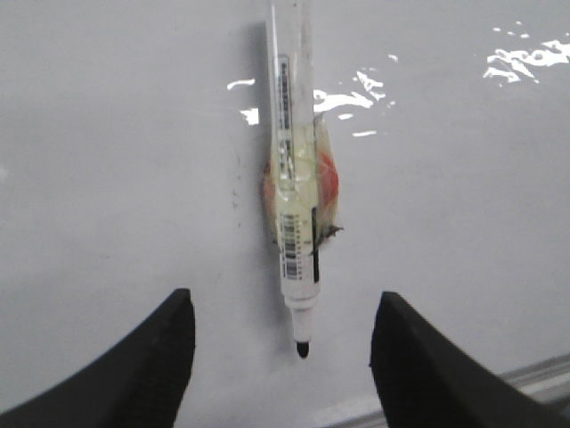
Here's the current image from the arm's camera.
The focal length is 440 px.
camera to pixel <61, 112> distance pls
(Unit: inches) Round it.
6
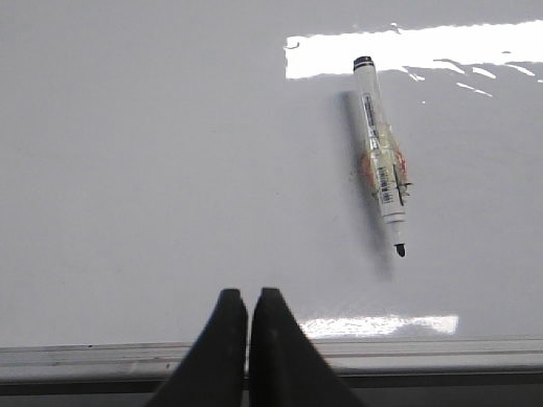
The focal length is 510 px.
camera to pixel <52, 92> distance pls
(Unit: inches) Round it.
14
